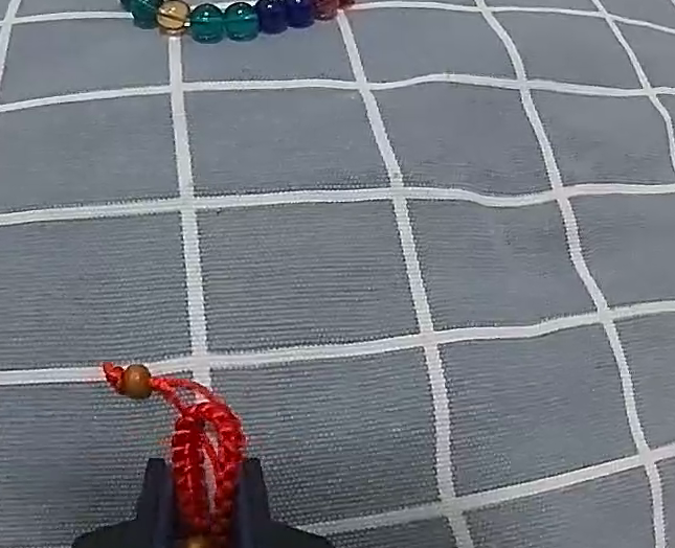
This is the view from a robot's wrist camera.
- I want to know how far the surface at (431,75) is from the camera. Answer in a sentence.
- The surface at (431,75) appears at a camera distance of 178mm.
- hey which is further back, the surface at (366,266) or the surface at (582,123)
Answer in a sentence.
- Comparing how far the surface at (366,266) and the surface at (582,123) are from the camera, the farther is the surface at (582,123).
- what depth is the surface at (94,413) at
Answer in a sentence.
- The image puts the surface at (94,413) at a depth of 116mm.
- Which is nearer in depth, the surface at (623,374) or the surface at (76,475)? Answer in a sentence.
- Comparing the surface at (623,374) with the surface at (76,475), the nearer to the camera is the surface at (76,475).
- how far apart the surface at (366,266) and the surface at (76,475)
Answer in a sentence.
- The distance of the surface at (366,266) from the surface at (76,475) is about 76mm.
